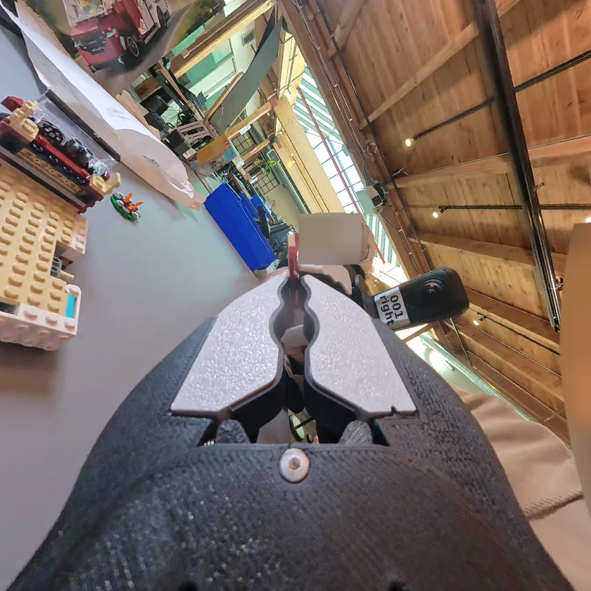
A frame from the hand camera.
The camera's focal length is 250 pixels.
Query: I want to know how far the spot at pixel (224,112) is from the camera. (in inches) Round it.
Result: approximately 40 in
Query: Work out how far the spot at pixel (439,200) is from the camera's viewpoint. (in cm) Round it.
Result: approximately 425 cm
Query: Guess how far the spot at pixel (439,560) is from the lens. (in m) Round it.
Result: approximately 0.04 m
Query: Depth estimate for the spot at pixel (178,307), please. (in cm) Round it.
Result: approximately 27 cm
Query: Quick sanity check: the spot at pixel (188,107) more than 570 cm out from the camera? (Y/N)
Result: N
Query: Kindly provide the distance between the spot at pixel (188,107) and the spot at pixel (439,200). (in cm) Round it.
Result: approximately 400 cm
